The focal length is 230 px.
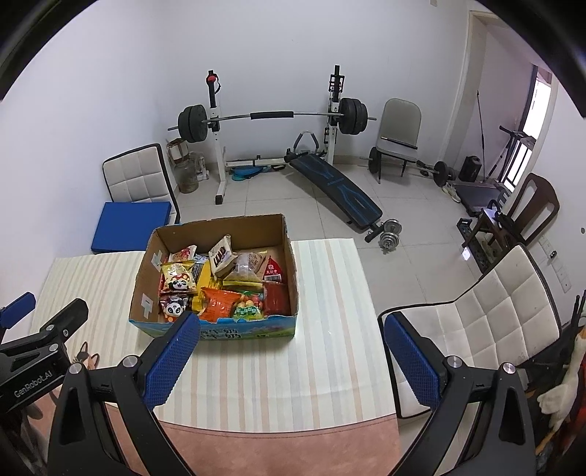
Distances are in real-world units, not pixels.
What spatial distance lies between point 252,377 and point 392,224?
1.511 metres

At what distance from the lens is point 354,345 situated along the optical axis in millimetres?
438

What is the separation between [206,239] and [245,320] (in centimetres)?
27.7

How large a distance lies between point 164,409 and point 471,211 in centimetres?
276.0

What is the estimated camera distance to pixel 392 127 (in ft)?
5.966

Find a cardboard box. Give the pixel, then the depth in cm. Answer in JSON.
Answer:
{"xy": [147, 282], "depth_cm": 44.4}

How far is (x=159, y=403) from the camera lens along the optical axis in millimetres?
62

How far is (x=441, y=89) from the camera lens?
150.7 cm

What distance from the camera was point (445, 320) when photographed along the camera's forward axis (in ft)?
2.442

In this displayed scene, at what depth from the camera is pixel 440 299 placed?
1283 mm

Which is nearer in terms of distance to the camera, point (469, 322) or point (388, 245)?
point (469, 322)

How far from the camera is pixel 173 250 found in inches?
22.17

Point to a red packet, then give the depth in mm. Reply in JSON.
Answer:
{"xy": [277, 297], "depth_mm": 480}

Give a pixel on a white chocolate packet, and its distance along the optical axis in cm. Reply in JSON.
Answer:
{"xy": [222, 255], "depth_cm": 49.4}

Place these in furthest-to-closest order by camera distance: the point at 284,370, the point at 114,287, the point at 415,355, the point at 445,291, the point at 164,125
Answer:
the point at 164,125 > the point at 445,291 > the point at 114,287 > the point at 284,370 > the point at 415,355

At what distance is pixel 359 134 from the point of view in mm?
2070

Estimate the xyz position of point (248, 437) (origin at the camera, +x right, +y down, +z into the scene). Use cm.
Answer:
(-8.0, 35.8, 31.3)

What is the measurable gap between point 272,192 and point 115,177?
1.326 meters

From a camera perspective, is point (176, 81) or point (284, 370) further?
point (176, 81)

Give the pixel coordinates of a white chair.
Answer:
(487, 315)

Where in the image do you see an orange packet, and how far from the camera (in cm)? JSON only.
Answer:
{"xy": [220, 302], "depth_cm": 42.5}

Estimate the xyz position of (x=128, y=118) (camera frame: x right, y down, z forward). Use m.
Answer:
(-1.079, -0.867, 1.022)
